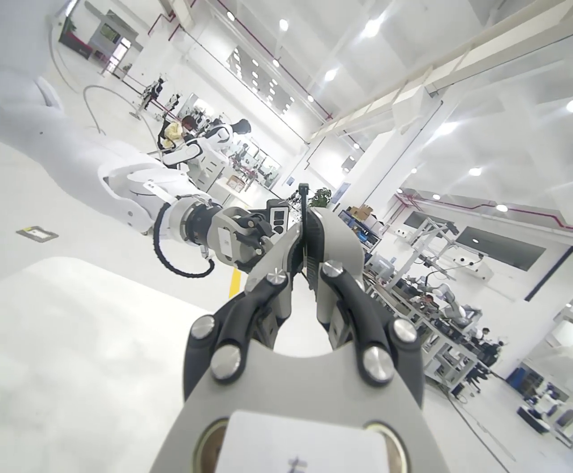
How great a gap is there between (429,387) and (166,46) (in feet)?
42.85

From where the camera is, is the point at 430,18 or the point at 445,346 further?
the point at 430,18

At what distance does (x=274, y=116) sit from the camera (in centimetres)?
977.7

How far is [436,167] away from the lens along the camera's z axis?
30.014ft

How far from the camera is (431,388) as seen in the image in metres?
3.17

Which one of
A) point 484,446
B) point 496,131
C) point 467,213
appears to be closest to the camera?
point 484,446

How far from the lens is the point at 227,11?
8242 mm

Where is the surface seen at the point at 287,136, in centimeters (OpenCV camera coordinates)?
(-84.3, -432.8, 1016.4)

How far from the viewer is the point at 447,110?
580.7 centimetres

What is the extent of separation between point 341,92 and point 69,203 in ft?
34.42

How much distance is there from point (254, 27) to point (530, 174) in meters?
12.54

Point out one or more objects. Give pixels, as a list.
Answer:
- thin black zip tie [304, 192]

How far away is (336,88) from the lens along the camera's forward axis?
938.9cm

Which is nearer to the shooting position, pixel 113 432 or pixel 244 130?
pixel 113 432

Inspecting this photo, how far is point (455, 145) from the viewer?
776.0cm

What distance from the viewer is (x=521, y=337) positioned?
7.95 meters

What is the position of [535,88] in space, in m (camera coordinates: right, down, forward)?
(5.893, -3.360, 5.036)

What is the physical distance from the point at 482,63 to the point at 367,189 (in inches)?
140.33
